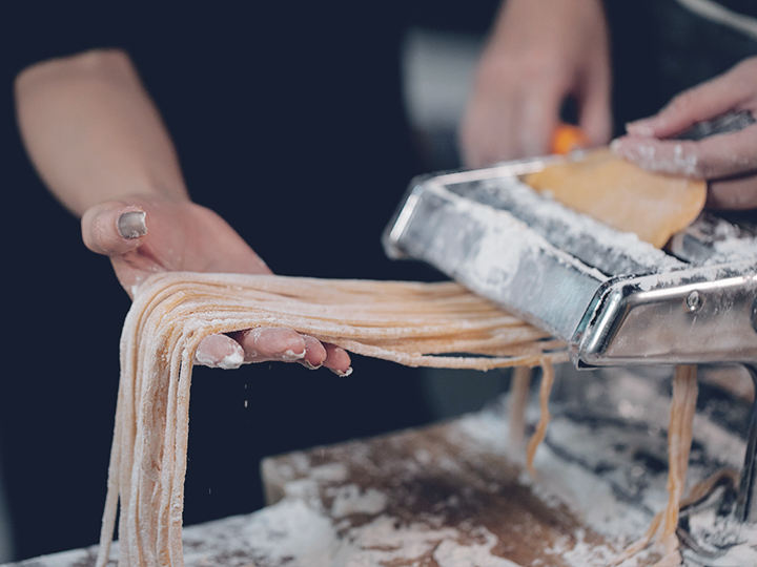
Would you say the yellow dough or point (48, 417) is farther from the camera?
Options: point (48, 417) | the yellow dough
Answer: point (48, 417)
What depth would a depth sensor at the camera report for point (101, 76)?
Options: 226 cm | 99 cm | 150 cm | 66 cm
Answer: 66 cm
Point (504, 486) is how far from the camera?
Options: 101 cm | 37 cm | 61 cm | 165 cm
Answer: 61 cm
Quick one: depth of point (48, 45)?
Options: 105 cm | 64 cm | 39 cm | 171 cm
Answer: 64 cm
What distance is there between point (48, 45) and the yellow dough seen at (623, 194)?
Options: 10 cm | 19 cm | 39 cm
Answer: 39 cm
I'd like to know the distance between point (101, 76) and point (48, 417).
Options: 6 cm | 13 cm | 25 cm | 3 cm
Answer: 25 cm
